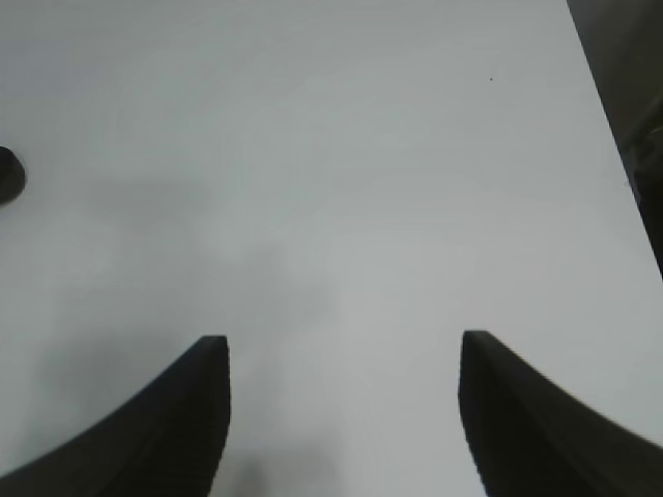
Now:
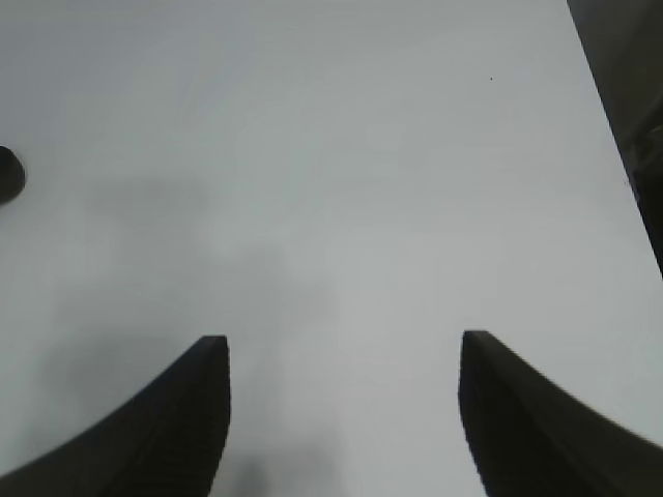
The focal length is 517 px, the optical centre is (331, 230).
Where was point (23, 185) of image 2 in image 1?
[23, 185]
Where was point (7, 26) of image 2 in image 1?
[8, 26]
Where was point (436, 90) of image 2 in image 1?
[436, 91]
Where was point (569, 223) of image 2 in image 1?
[569, 223]
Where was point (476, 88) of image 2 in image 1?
[476, 89]
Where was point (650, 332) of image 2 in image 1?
[649, 333]
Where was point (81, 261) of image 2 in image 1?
[81, 260]
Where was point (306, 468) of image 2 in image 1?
[306, 468]
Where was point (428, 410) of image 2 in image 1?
[428, 410]
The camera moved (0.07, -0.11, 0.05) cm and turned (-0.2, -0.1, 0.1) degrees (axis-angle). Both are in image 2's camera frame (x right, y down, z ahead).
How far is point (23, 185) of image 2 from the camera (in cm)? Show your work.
Same point in image 1: (23, 185)
Lens distortion: small
Corrected for the turn = (23, 185) rotated by (0.2, 0.1, -0.1) degrees = (24, 184)
Disparity in x = 24 − 23 = 1 px, too small to triangulate
Depth by eye ≈ 40.8 cm
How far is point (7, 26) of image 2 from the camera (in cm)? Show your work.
Same point in image 1: (8, 26)
Lens distortion: small
Corrected for the turn = (8, 26) rotated by (0.2, 0.1, -0.1) degrees = (8, 25)
Disparity in x = 8 − 7 = 1 px, too small to triangulate
Depth by eye ≈ 50.5 cm
